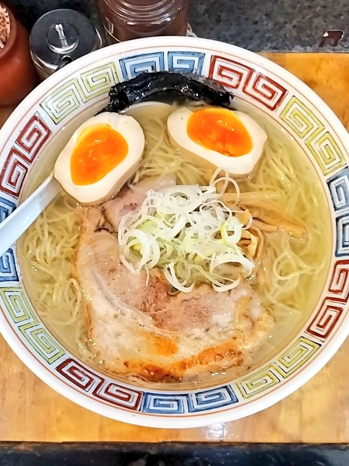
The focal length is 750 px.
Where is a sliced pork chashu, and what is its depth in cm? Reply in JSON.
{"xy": [161, 316], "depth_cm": 43.1}
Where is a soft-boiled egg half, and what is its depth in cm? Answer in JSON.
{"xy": [218, 138], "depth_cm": 44.1}
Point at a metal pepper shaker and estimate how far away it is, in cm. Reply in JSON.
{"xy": [62, 40], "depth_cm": 43.9}
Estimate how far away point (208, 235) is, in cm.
43.0
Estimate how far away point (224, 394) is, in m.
0.402
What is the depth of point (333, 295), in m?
0.419
